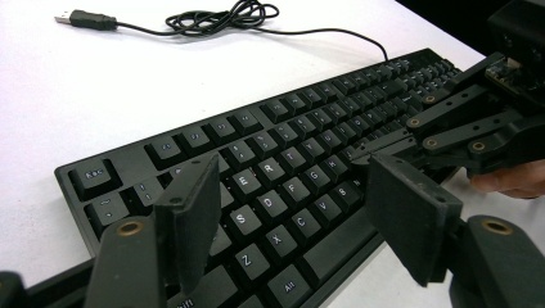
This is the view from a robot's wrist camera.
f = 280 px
**Question:** Please tell me whether the spot at <232, 36> or the keyboard at pixel <302, 154> is farther from the camera.
**Answer:** The spot at <232, 36>

**Question:** What's the distance from my viewpoint to the spot at <66, 241>? I need it in centimetres.
**Answer:** 13.6 centimetres

**Question:** From the camera, how far is the spot at <107, 195>? I need it in centimetres.
**Answer:** 13.6 centimetres

**Question:** In this picture, how far from the camera is the spot at <102, 180>? I need it in centimetres.
**Answer:** 13.7 centimetres

